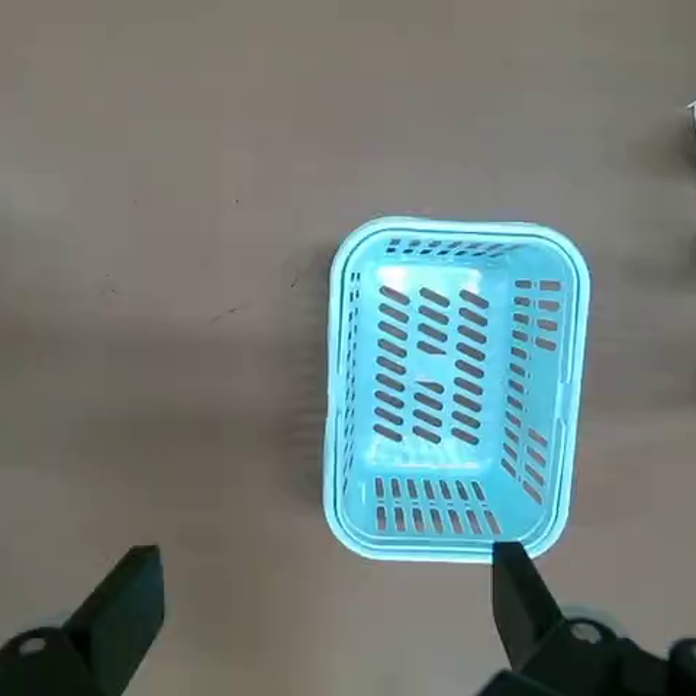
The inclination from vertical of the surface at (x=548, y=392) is 4 degrees.
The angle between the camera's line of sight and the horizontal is 84 degrees.
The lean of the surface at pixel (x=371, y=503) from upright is 7 degrees.
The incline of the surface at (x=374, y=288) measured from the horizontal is 11 degrees.
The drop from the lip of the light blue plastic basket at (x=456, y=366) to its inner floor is 15.4 centimeters.
